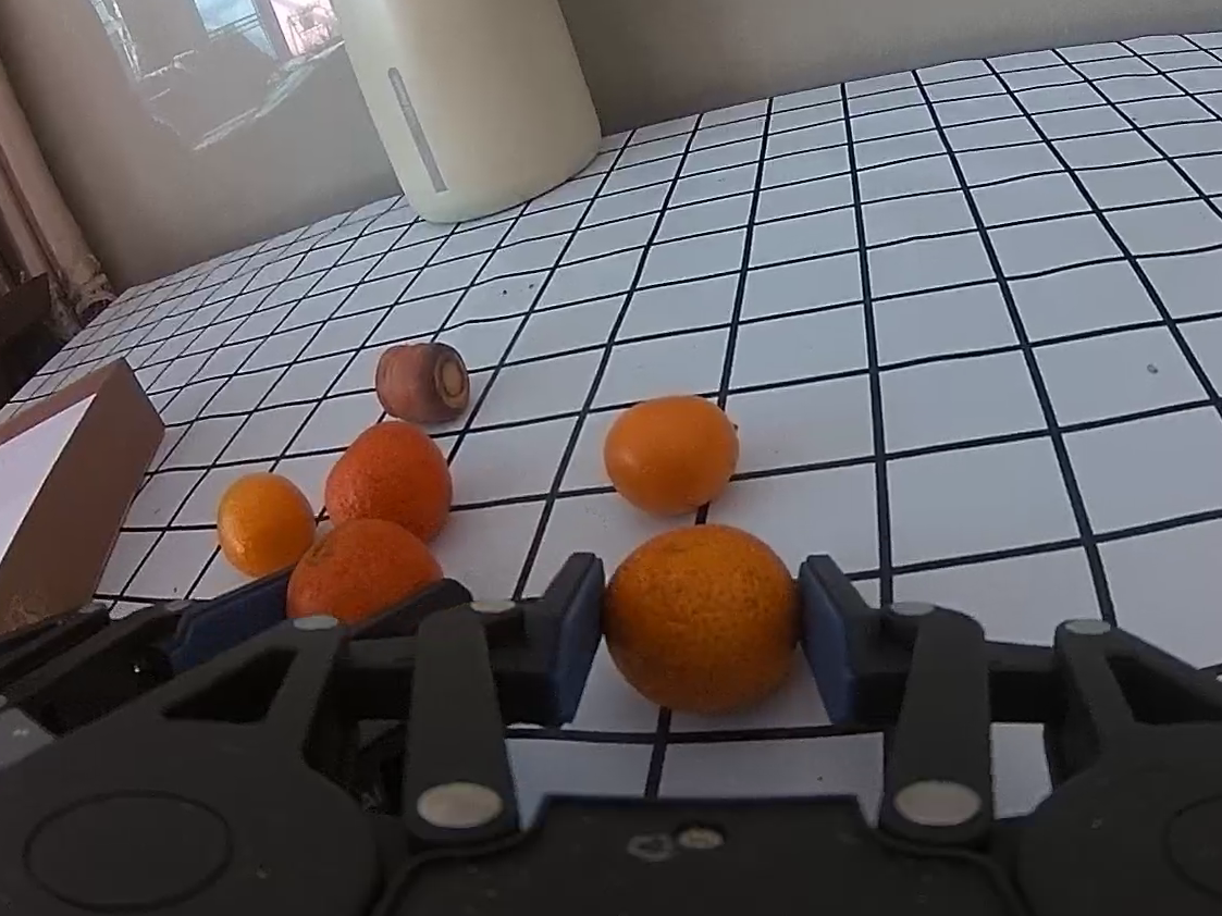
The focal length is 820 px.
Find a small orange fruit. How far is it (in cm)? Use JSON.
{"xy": [700, 618], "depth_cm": 12.3}
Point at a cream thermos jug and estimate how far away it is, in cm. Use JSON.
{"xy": [452, 23], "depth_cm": 40.1}
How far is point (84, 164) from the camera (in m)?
0.631
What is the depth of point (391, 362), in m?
0.272
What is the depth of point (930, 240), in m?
0.295
